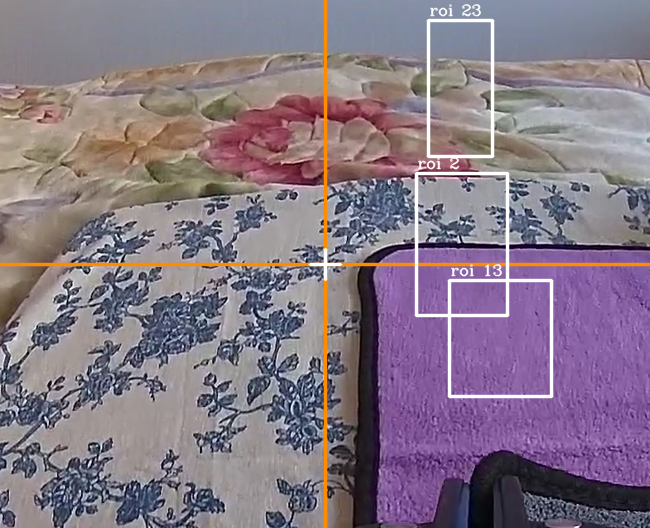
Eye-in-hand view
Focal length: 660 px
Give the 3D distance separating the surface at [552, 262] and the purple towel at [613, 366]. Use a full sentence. The surface at [552, 262] and the purple towel at [613, 366] sit about 4.2 inches from each other.
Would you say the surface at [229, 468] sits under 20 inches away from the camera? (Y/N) Y.
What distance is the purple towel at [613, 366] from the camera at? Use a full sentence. The purple towel at [613, 366] lies at roughly 11.6 inches from the camera.
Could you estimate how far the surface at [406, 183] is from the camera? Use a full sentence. The surface at [406, 183] lies at roughly 19.5 inches from the camera.
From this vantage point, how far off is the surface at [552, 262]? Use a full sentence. Measured from the camera, the surface at [552, 262] is 15.3 inches away.
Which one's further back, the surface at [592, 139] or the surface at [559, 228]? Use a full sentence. Out of the surface at [592, 139] and the surface at [559, 228], the one further from the camera is the surface at [592, 139].
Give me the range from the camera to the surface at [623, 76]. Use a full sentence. The distance between the lens and the surface at [623, 76] is 33.0 inches.
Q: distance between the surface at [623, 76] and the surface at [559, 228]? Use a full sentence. The distance of the surface at [623, 76] from the surface at [559, 228] is about 20.6 inches.
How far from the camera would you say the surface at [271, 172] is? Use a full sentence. The distance from the camera to the surface at [271, 172] is 23.3 inches.
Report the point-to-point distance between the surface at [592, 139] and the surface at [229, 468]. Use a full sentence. The 3D distance between the surface at [592, 139] and the surface at [229, 468] comes to 22.5 inches.
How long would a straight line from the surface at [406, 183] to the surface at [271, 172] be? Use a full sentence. The distance from the surface at [406, 183] to the surface at [271, 172] is 5.8 inches.
